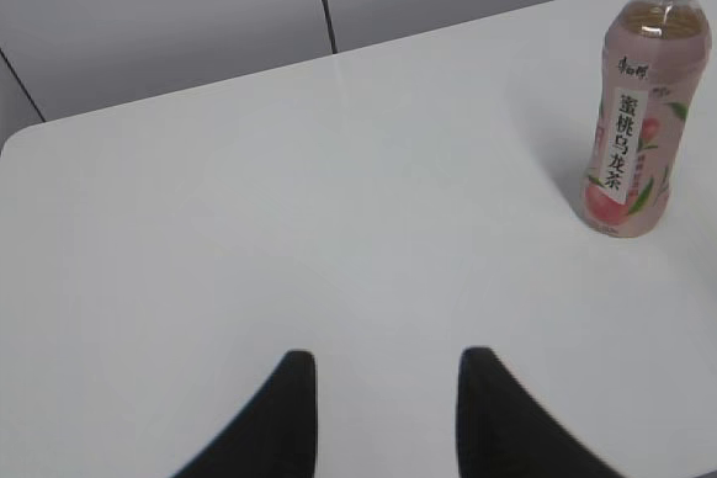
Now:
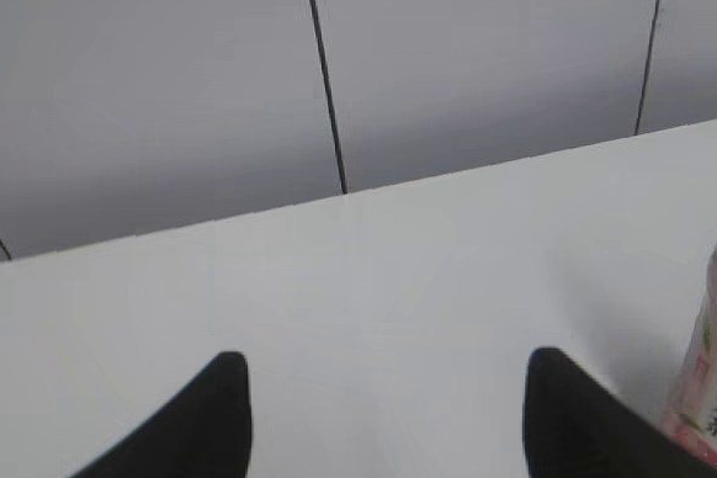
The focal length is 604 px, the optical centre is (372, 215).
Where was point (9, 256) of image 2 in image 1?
[43, 119]
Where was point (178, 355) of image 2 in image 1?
[201, 176]
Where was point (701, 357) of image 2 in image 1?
[599, 125]
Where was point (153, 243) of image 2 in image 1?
[170, 98]
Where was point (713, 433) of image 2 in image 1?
[611, 185]
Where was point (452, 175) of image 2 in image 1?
[430, 32]
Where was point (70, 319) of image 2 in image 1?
[108, 156]
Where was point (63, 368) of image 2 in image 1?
[108, 190]
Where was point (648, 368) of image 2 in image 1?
[578, 163]
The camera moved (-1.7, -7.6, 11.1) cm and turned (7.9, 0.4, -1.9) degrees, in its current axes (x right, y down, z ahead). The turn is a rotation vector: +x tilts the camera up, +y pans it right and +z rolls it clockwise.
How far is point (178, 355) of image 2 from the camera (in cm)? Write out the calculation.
Match in image 1: (201, 176)
Lens distortion: small
With the camera's turn undone = (201, 176) rotated by (-7.9, -0.4, 1.9) degrees = (196, 254)
Shift in y = 254 - 355 = -101 px
Pixels from centre = 254 - 215 = 39 px
Depth = (focal length * move down - pixels from centre * move ahead) / shift = (604 * (-7.6) - 39 * 11.1) / (-101) = (-4590.4 - 432.9) / (-101) = -5023.3 / (-101) = 49.7 cm
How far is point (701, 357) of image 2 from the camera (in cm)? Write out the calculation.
Match in image 1: (599, 125)
Lens distortion: small
With the camera's turn undone = (599, 125) rotated by (-7.9, -0.4, 1.9) degrees = (593, 216)
Shift in y = 216 - 357 = -141 px
Pixels from centre = 216 - 215 = 1 px
Depth = (focal length * move down - pixels from centre * move ahead) / shift = (604 * (-7.6) - 1 * 11.1) / (-141) = (-4590.4 - 11.1) / (-141) = -4601.5 / (-141) = 32.6 cm
